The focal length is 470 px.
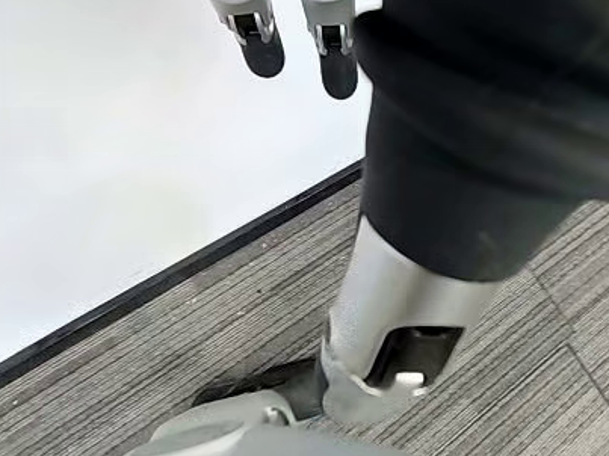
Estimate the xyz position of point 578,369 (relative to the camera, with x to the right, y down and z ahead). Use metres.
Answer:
(0.343, 0.178, 0.564)

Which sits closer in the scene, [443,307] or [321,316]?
[443,307]

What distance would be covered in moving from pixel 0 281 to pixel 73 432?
0.667 feet

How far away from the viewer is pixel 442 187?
2.39 inches

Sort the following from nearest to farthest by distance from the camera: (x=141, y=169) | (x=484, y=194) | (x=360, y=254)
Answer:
(x=484, y=194), (x=360, y=254), (x=141, y=169)

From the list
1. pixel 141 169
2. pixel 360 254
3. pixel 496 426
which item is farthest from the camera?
pixel 496 426

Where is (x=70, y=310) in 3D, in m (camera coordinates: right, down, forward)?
(-0.254, 0.089, 0.567)

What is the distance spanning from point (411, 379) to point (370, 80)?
0.065 metres

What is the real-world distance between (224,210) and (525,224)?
48.8 cm

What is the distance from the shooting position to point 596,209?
1.987ft

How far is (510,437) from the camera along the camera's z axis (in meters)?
0.547

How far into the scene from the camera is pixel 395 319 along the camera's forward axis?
8.3 cm

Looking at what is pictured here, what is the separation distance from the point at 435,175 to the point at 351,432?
541mm

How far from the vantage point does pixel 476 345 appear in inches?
22.19

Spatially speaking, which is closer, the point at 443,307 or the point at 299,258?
the point at 443,307

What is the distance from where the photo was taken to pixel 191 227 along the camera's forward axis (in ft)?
1.735

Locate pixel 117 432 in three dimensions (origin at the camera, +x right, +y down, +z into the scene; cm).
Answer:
(-19.9, 22.0, 55.7)

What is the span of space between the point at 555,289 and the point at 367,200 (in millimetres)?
604

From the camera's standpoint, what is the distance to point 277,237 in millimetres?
596

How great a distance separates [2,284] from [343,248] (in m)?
0.340

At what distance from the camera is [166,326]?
1.892ft

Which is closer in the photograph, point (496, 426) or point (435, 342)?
point (435, 342)

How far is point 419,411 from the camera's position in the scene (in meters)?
0.546
